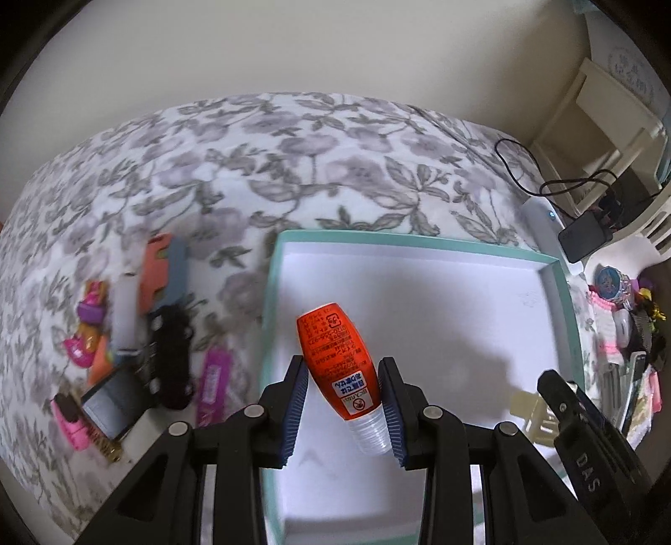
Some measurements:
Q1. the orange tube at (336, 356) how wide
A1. 2.7 centimetres

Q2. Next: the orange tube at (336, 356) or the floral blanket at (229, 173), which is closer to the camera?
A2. the orange tube

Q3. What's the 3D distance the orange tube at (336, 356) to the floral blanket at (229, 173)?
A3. 23.0 centimetres

